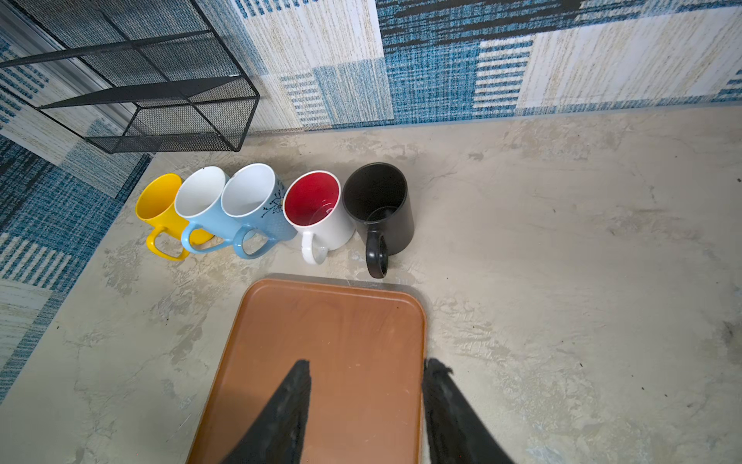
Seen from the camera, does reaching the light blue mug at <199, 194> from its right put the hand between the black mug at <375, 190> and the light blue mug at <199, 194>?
Yes
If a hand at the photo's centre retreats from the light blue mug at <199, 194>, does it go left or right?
Right
